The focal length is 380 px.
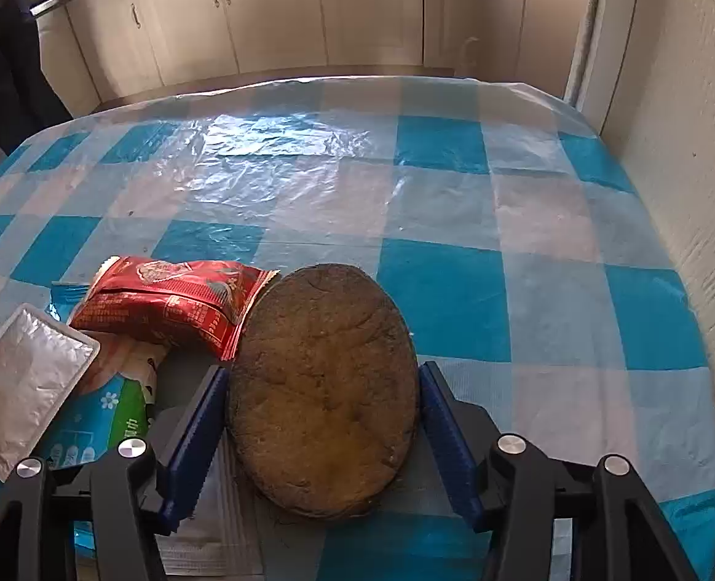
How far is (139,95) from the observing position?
1.484 m

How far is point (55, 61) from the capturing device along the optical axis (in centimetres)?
107.3

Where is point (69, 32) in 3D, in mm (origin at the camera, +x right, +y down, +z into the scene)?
(-1352, -1239, 1086)

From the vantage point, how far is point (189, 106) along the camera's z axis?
25.8cm

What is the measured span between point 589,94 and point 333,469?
29.1cm

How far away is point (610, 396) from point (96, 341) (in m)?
0.192

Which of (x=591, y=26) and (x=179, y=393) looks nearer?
(x=179, y=393)

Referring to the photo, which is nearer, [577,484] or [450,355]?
[577,484]

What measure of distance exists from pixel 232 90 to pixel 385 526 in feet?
0.981

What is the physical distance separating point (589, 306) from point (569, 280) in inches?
0.62

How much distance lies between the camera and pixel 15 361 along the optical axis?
0.099m

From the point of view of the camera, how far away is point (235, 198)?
0.624ft

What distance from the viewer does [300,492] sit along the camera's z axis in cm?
9.1

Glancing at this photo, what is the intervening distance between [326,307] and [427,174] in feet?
0.359

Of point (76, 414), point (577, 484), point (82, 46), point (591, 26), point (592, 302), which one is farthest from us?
point (82, 46)

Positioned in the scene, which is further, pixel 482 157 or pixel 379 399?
pixel 482 157

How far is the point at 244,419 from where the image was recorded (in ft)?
0.335

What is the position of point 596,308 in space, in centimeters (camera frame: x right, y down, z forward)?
(10.6, 0.9, 14.3)

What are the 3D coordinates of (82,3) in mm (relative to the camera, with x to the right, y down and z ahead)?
(-1248, -1339, 1009)

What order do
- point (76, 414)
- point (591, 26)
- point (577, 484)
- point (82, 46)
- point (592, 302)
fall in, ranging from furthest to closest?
1. point (82, 46)
2. point (591, 26)
3. point (592, 302)
4. point (76, 414)
5. point (577, 484)

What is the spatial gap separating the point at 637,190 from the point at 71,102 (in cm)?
206.6

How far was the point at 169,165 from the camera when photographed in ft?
0.702

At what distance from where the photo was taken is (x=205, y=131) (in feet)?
0.776
